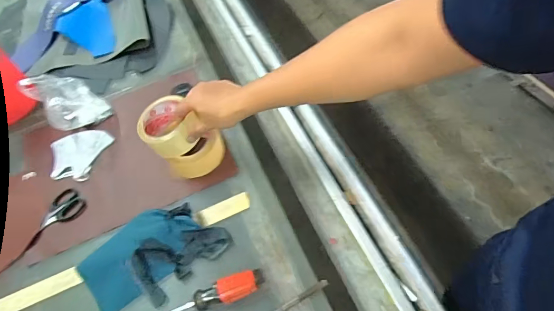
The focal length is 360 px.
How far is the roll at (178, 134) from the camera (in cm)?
62.0
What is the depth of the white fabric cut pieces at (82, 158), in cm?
73.0
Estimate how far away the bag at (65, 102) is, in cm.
74.2
